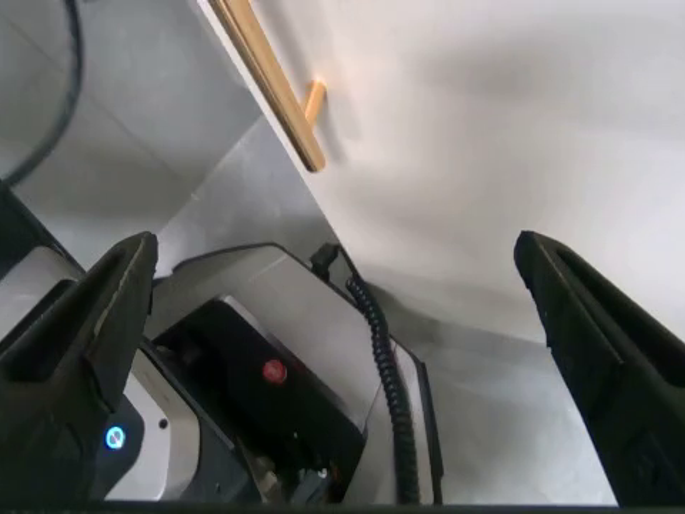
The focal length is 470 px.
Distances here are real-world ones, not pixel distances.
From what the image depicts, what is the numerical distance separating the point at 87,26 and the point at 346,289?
1.684 ft

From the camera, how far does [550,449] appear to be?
684 mm

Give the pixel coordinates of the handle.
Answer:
(270, 86)

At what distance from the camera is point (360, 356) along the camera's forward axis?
1.780 feet

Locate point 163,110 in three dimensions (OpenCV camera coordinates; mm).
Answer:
(-313, -255, 785)

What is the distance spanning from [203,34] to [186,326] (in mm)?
487

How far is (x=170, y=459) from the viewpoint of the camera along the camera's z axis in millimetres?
321

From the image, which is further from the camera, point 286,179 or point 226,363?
point 286,179

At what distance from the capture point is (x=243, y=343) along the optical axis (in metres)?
0.589

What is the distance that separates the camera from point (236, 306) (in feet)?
1.990

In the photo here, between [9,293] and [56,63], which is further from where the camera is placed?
[56,63]

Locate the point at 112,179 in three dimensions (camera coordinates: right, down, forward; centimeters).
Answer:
(-40.8, -13.8, 79.0)

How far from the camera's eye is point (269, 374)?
1.848 feet

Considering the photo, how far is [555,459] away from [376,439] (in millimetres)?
326

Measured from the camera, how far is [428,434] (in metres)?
0.514

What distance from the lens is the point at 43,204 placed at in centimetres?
72.0

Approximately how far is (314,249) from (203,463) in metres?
0.520

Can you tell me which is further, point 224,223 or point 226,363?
point 224,223
